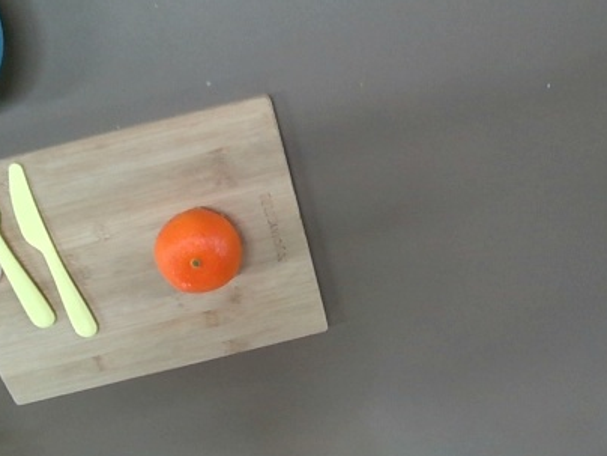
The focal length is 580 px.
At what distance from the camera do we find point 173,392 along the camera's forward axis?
0.615 m

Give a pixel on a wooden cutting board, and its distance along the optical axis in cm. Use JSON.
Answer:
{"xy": [221, 157], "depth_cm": 52.7}

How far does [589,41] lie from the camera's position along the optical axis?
0.525 meters

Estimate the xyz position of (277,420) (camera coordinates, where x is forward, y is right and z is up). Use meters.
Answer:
(0.636, -0.029, -0.214)

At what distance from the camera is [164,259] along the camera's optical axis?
0.501m

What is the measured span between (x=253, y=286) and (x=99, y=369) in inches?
7.05

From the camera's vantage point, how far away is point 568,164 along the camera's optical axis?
0.560 meters

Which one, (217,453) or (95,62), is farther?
(217,453)

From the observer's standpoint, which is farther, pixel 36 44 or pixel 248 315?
pixel 248 315

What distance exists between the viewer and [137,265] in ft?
1.819

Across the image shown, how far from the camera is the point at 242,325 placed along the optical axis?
1.910 ft

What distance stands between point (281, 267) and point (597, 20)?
1.194 feet

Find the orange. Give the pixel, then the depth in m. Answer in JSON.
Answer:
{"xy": [199, 249], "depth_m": 0.496}

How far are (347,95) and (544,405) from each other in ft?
1.386

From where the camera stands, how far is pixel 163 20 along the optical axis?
1.641ft

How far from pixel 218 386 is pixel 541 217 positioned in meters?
0.378

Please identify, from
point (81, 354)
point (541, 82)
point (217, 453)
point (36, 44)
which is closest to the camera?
point (36, 44)

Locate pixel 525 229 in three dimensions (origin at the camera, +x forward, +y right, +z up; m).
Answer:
(0.579, 0.224, -0.002)

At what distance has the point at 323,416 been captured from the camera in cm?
63.7
